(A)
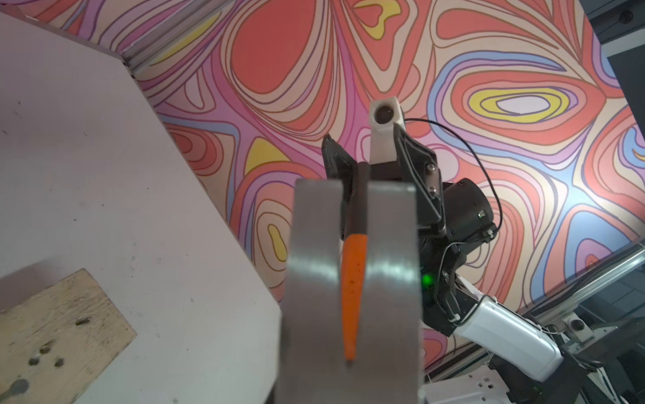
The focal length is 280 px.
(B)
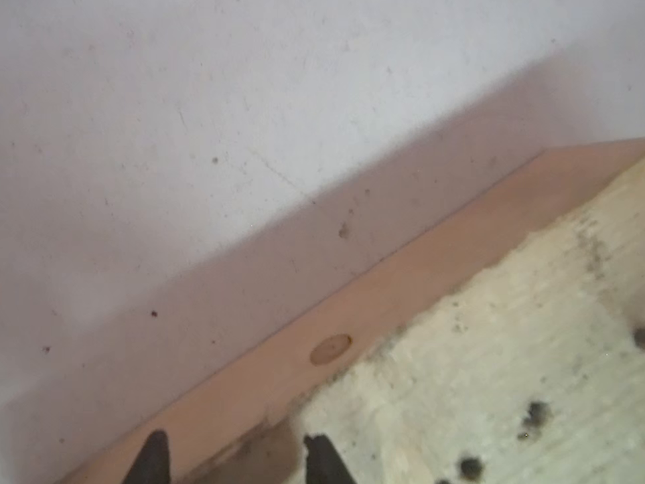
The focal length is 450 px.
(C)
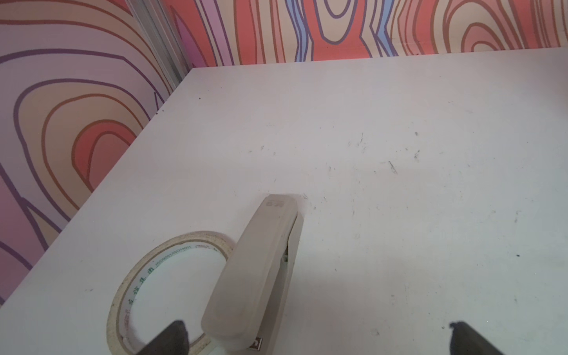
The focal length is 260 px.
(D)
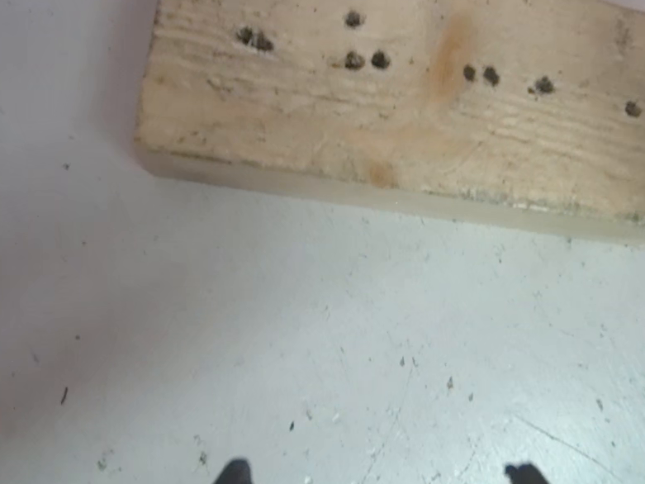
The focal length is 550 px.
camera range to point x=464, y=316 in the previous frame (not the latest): 15.1 cm
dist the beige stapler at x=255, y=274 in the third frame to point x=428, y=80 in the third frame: 30.8 cm
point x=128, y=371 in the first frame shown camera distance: 31.7 cm
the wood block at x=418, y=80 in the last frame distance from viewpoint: 18.0 cm
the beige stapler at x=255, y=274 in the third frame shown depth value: 16.2 cm
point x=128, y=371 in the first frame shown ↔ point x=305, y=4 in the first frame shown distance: 69.6 cm
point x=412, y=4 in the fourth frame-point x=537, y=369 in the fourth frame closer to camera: point x=412, y=4 in the fourth frame
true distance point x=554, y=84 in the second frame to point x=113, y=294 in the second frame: 15.8 cm
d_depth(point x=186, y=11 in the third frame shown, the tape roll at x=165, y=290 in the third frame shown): 21.5 cm
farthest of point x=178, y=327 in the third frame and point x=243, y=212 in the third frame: point x=243, y=212 in the third frame
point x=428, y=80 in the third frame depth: 31.9 cm
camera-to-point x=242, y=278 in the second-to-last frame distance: 16.1 cm
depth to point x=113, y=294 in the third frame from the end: 12.2 cm
